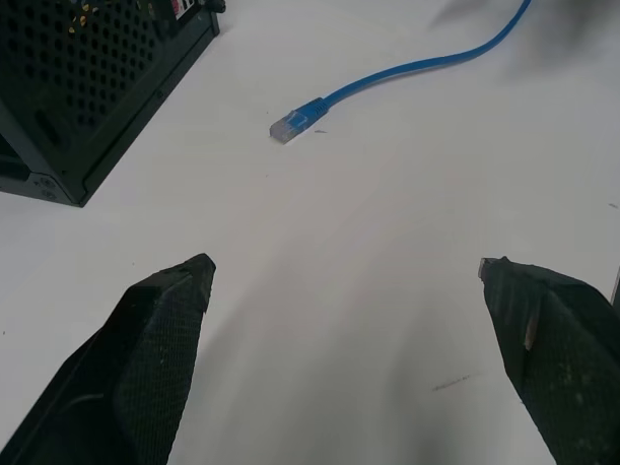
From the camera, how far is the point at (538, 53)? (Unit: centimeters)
27.7 centimeters.
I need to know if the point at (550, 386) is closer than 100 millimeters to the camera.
Yes.
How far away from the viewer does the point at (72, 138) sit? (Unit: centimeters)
19.8 centimeters.
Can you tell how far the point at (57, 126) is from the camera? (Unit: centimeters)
18.9 centimeters.
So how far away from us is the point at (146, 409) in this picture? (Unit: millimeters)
65 millimeters.
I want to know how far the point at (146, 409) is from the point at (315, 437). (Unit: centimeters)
9.3 centimeters.
